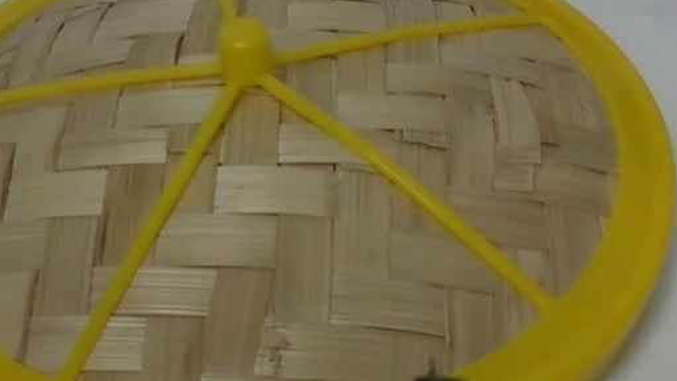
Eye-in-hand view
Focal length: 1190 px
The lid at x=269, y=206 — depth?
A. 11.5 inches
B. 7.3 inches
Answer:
A.
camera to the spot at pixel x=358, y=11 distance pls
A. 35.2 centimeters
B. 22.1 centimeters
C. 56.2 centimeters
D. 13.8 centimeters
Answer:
A.
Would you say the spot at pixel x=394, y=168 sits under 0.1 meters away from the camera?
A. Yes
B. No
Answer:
B.
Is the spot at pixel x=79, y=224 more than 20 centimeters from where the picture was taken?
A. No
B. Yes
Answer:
B.
